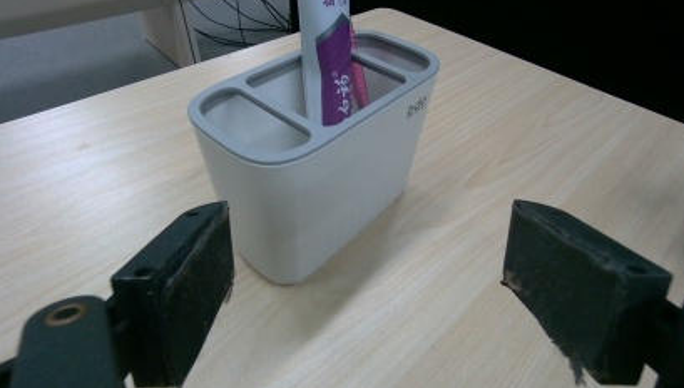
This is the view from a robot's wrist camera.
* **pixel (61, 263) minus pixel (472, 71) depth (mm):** -234
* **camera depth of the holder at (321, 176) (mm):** 179
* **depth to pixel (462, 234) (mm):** 281
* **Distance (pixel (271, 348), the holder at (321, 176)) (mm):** 109
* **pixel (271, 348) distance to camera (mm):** 212
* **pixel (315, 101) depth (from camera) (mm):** 225
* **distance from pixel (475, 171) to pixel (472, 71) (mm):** 204
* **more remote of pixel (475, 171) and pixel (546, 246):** pixel (475, 171)
